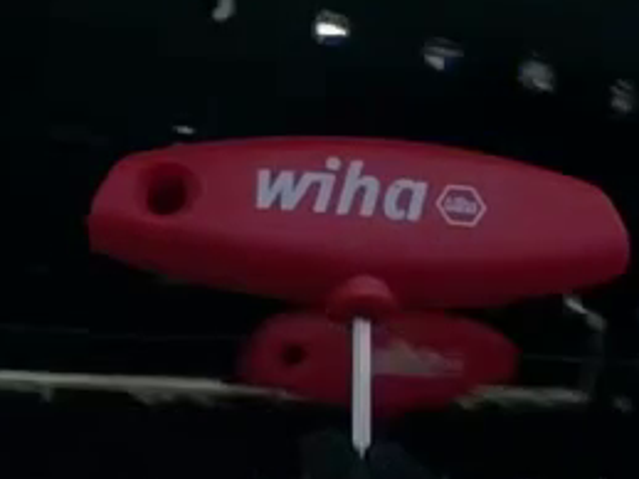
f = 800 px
(1) Am I right that the red handle @ (272, 218) is wider than 30 millimeters?
Solution: No
